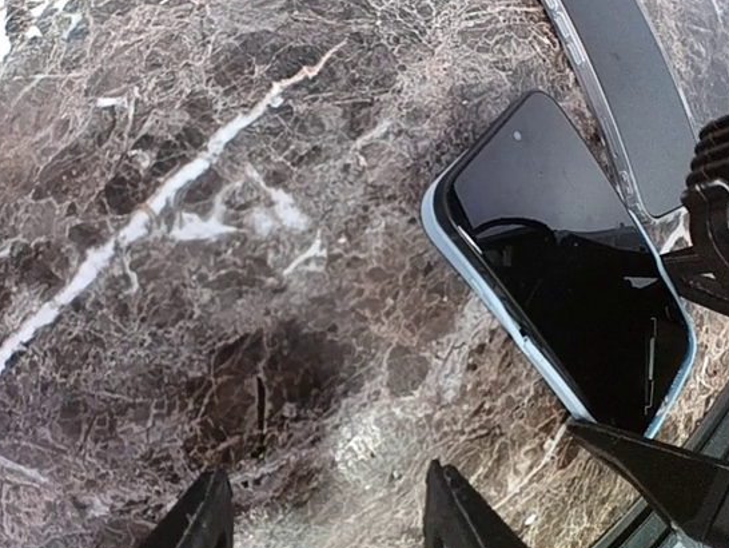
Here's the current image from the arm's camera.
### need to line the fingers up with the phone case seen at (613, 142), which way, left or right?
right

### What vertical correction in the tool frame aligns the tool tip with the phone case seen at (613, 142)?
6 cm up

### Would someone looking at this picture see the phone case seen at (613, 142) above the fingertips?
yes

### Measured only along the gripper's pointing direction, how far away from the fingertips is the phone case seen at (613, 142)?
12 cm

